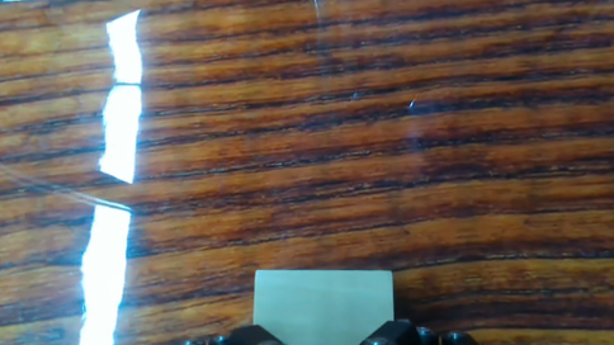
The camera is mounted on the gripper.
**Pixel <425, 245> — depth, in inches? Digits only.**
12.1

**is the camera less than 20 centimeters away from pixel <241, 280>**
no

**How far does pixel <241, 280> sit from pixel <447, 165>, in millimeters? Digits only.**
129

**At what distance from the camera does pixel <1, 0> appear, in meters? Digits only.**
0.361

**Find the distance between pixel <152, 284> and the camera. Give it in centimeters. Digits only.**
31.4

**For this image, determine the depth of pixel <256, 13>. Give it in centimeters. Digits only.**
34.5

